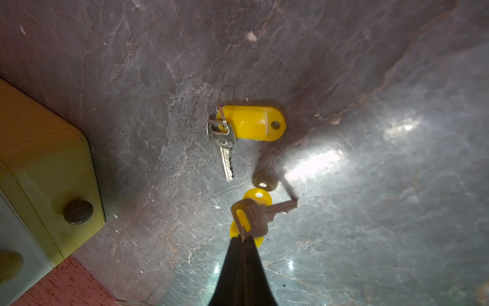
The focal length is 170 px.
Would pushing the round knob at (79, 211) to the right, as seen from the camera, move it toward the yellow tag at (257, 122)?
yes

If you removed whichever of the round knob or the yellow tag at (257, 122) is further right in the image, which would remain?
the round knob

If both were identical tools, which would look smaller to this wrist camera, the yellow tag at (257, 122) or the round knob?
the round knob

If the round knob and the yellow tag at (257, 122) were towed in a line straight toward the camera, would the round knob be in front?
no

